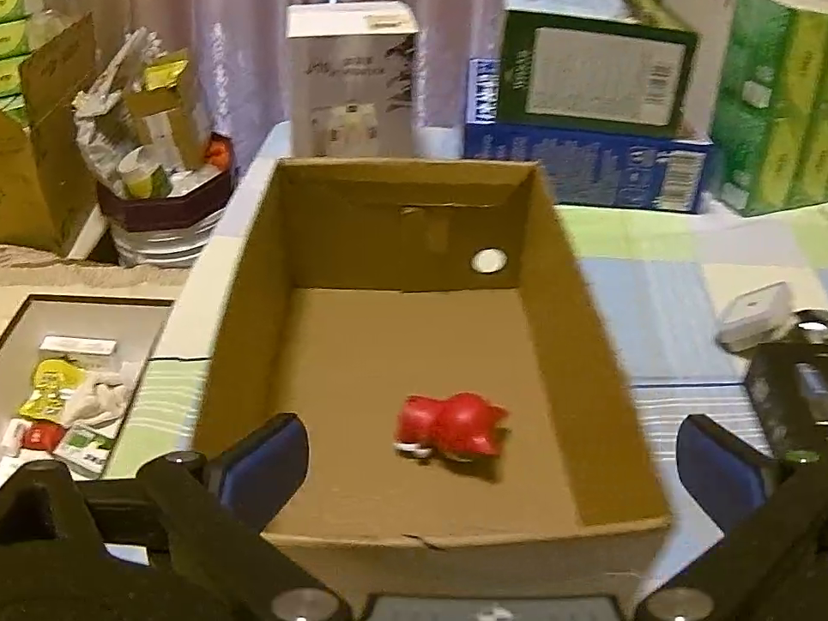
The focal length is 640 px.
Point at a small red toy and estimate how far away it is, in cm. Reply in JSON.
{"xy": [454, 425], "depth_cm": 40.3}
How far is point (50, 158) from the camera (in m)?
0.97
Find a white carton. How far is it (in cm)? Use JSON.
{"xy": [351, 81], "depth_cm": 62.9}
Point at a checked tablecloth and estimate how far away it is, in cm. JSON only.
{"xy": [692, 282], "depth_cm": 62.2}
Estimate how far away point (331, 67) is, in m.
0.61
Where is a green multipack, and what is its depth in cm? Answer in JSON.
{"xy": [803, 102], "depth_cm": 67.4}
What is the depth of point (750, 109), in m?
0.68
